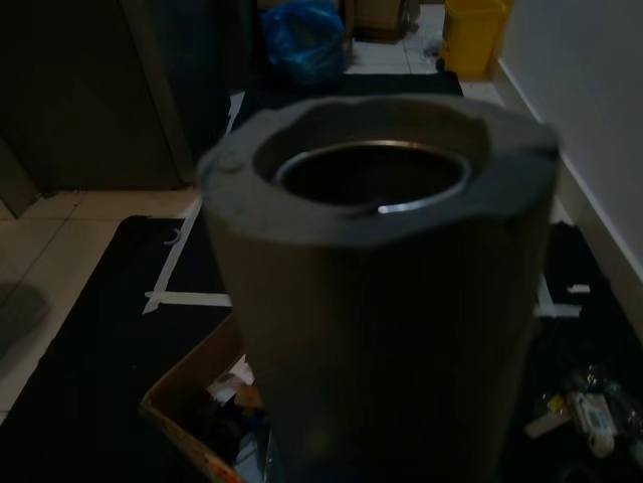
1. Depth to the surface at [457, 389], please. Tell me briefly.
Depth: 6.0 centimeters.
2. How far is the surface at [507, 63] from where the picture was taken? Tell me briefly.
Roughly 113.9 centimeters from the viewpoint.
3. Does the surface at [584, 171] appear deeper in the image than the surface at [351, 390]? True or false?
True.
